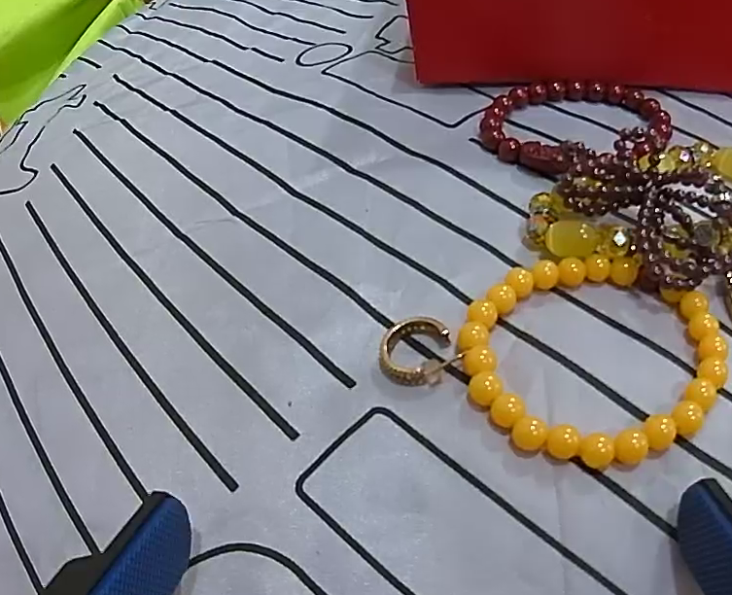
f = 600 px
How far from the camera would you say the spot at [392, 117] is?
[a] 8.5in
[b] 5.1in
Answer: a
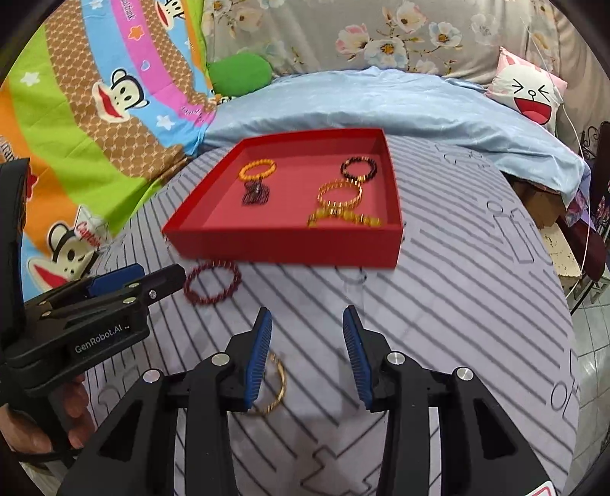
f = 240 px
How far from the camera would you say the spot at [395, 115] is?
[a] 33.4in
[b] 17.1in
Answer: b
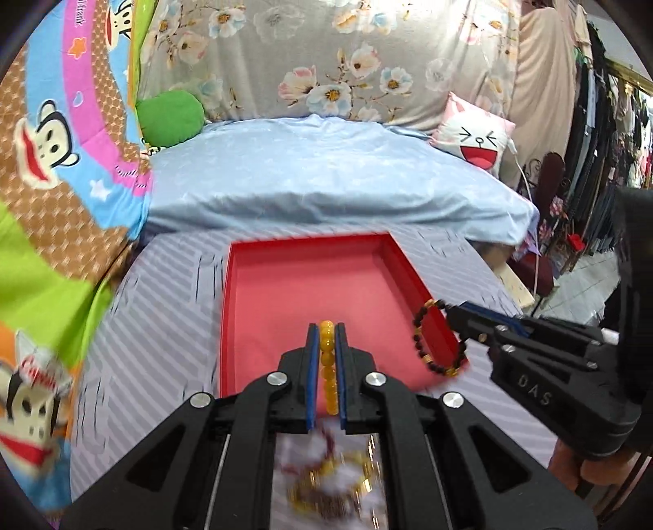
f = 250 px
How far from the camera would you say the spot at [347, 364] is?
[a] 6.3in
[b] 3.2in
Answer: b
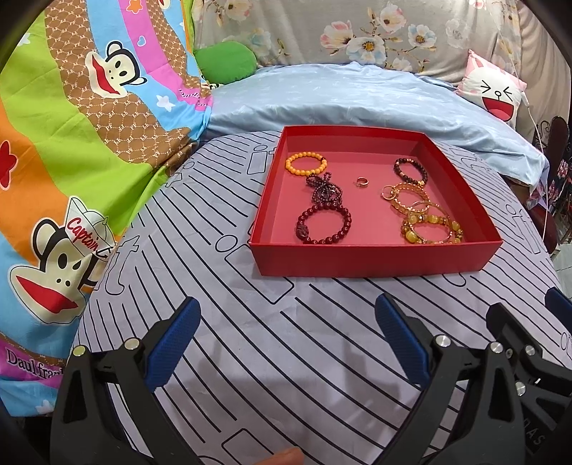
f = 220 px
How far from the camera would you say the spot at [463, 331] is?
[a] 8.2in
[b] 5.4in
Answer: b
